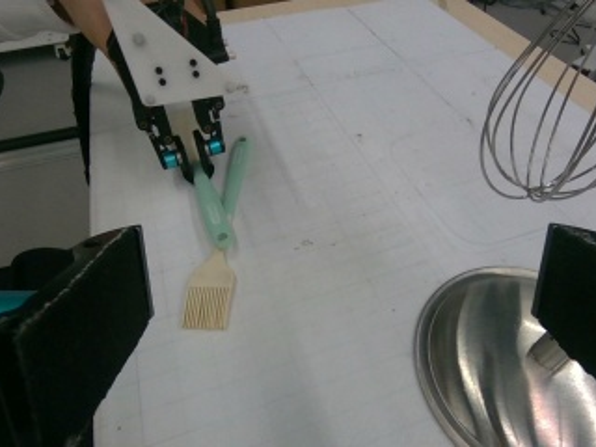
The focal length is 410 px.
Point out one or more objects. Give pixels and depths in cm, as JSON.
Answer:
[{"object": "cream brush", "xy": [211, 297], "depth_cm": 28.2}]

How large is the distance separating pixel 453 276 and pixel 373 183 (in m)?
0.110

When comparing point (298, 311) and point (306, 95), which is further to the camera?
point (306, 95)

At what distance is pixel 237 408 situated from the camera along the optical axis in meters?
0.239

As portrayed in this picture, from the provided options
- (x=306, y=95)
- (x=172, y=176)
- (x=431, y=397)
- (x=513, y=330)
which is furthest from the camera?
(x=306, y=95)

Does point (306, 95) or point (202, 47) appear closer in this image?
point (202, 47)

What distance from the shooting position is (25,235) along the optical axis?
45.45 inches

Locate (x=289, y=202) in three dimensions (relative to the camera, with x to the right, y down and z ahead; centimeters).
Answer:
(-0.7, -1.8, 34.9)

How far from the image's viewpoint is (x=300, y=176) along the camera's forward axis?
0.369 m

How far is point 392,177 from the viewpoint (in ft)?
1.199

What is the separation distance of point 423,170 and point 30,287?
42.6 cm

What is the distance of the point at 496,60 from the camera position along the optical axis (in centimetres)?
49.9

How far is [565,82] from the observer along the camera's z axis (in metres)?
0.469

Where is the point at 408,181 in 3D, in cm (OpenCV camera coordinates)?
(9.9, -3.7, 36.2)

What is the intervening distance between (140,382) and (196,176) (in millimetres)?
173

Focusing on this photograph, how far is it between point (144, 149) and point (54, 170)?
113.7 centimetres

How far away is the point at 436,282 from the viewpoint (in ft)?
0.960

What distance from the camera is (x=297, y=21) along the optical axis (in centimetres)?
58.2
